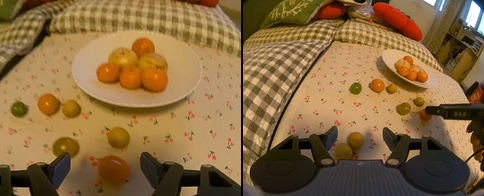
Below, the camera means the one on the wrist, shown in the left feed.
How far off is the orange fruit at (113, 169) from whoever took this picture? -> 172 millimeters
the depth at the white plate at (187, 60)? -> 279 millimeters
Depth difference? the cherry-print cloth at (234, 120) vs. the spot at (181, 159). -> 41 millimeters
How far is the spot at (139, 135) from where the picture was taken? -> 225 millimeters
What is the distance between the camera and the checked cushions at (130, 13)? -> 402 millimeters
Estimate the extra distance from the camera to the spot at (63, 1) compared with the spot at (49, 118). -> 295 millimeters
